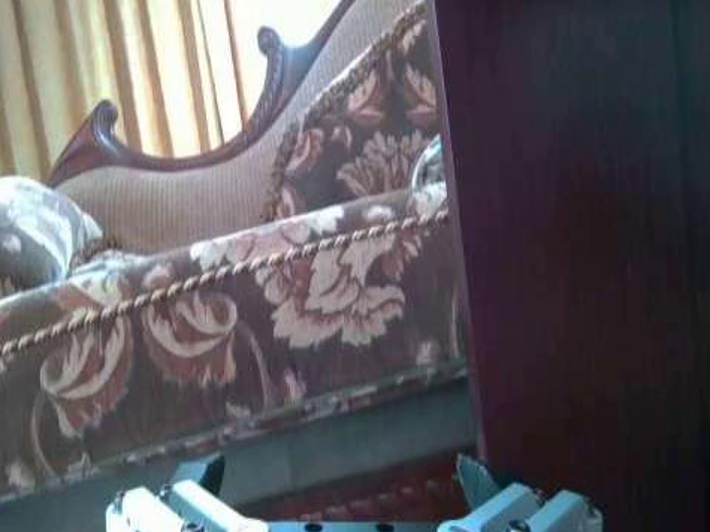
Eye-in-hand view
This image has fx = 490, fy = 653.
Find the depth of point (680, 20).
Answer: 0.402 meters
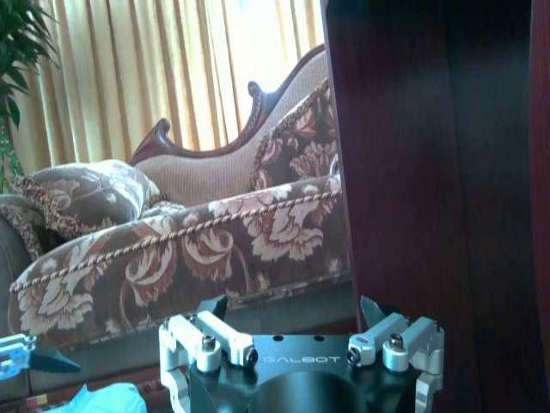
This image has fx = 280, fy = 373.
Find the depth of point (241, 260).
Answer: 0.716 meters
